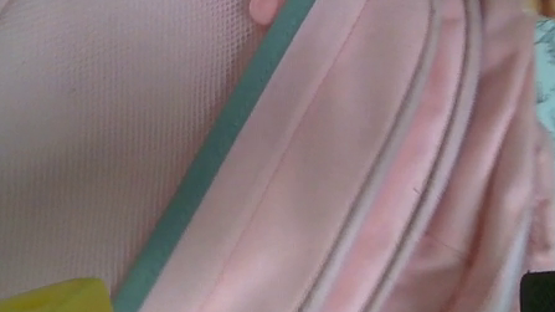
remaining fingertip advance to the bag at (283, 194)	79 mm.
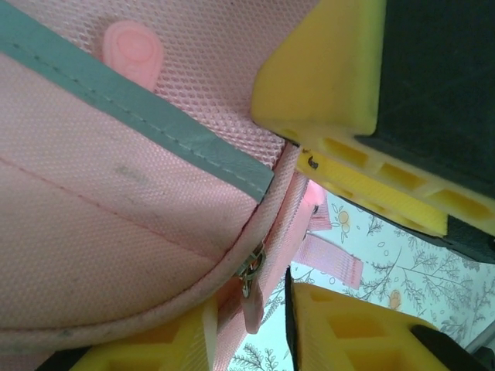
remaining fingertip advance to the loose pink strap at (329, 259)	137 mm.
